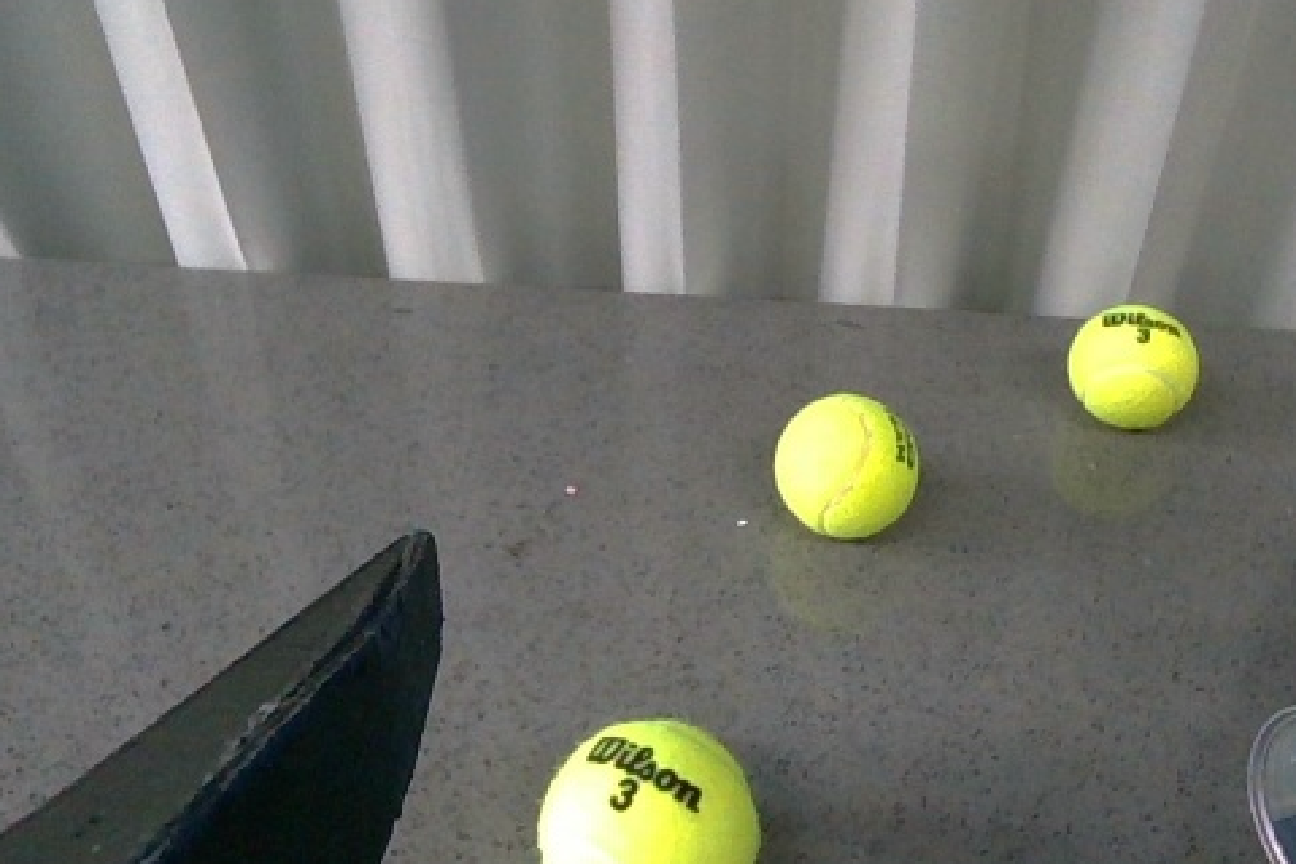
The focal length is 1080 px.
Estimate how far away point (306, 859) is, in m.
0.076
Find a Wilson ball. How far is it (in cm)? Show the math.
Location: (1132, 352)
Edge pixels: (1067, 367), (1197, 367)
Span in the image = 1197 - 1067 = 130 px
Physical span ~ 6.8 cm
Depth = focal length * physical span / span in the image = 1080 * 6.8 / 130 = 56.5 cm
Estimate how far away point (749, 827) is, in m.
0.337
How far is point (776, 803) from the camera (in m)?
0.388
